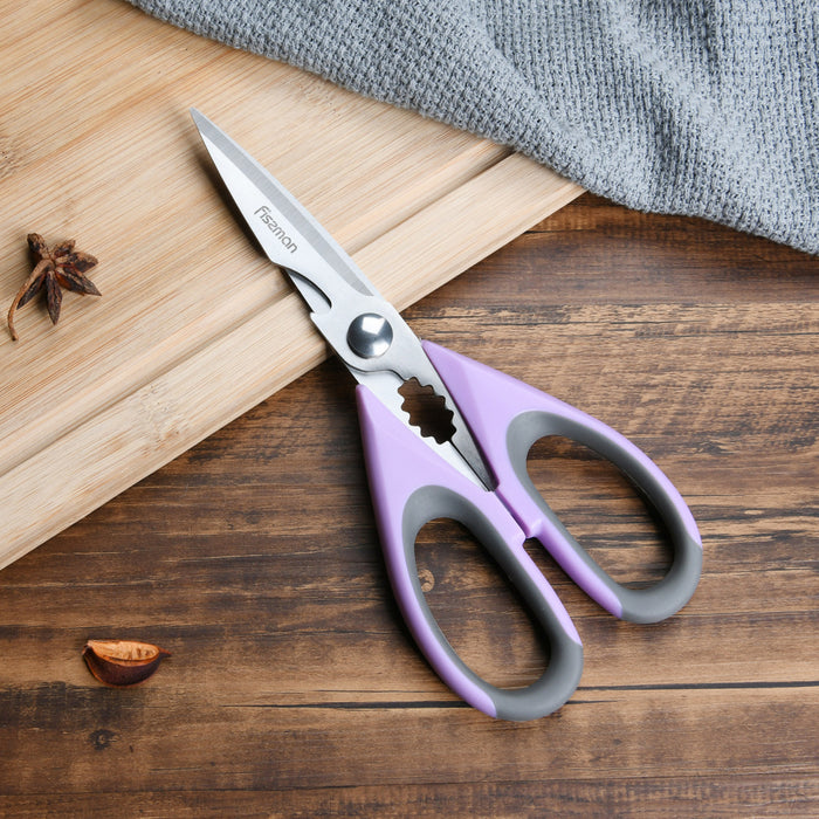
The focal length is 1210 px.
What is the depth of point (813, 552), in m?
0.380
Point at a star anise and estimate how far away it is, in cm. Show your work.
Pixel: (53, 276)
Edges: (8, 328), (78, 250)
Size in the image = √((78 − 8)² + (328 − 250)²) = 105 px
Actual size ≈ 3.1 cm
Distance = focal length × actual size ÷ size in the image = 1210 × 3.1 ÷ 105 = 35.7 cm
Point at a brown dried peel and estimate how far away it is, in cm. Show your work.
Pixel: (122, 660)
Edges: (85, 660), (170, 655)
Size in the image = √((170 − 85)² + (660 − 655)²) = 85 px
Actual size ≈ 2.5 cm
Distance = focal length × actual size ÷ size in the image = 1210 × 2.5 ÷ 85 = 35.6 cm
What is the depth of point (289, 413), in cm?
38.3
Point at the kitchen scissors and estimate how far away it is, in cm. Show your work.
Pixel: (459, 461)
Edges: (197, 115), (580, 672)
Size in the image = √((580 − 197)² + (672 − 115)²) = 676 px
Actual size ≈ 20.1 cm
Distance = focal length × actual size ÷ size in the image = 1210 × 20.1 ÷ 676 = 36.0 cm
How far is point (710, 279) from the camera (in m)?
0.401
